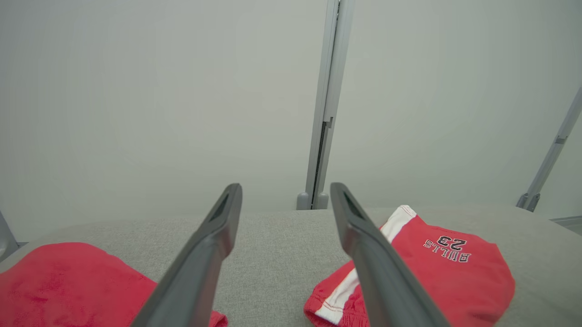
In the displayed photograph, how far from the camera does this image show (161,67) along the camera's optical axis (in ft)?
1.79

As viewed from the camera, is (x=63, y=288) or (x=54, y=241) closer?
(x=63, y=288)

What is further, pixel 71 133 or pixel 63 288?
pixel 71 133

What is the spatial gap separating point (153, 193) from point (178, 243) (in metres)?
0.43

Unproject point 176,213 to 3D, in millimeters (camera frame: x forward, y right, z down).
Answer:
(712, -372, 129)

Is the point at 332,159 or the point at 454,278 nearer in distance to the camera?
the point at 454,278

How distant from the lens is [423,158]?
0.79 meters

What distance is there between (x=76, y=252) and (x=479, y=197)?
1233mm

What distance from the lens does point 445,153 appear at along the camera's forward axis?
2.619 ft

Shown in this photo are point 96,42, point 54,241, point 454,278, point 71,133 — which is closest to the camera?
point 454,278

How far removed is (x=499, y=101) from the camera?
0.75 metres

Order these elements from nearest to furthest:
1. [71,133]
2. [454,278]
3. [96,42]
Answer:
[454,278] → [96,42] → [71,133]

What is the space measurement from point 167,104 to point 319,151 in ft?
1.51

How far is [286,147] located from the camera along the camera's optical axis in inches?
27.34

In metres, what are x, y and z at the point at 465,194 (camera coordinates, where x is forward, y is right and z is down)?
(0.897, 0.710, 0.088)

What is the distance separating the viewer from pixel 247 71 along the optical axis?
587 mm

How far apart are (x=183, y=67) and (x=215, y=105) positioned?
117 millimetres

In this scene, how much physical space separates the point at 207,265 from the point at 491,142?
1083mm

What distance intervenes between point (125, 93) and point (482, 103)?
1090mm

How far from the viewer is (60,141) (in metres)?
0.56

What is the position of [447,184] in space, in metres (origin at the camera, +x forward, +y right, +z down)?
(0.859, 0.605, 0.043)

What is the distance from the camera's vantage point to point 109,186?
2.096ft

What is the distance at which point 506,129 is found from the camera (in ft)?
2.63
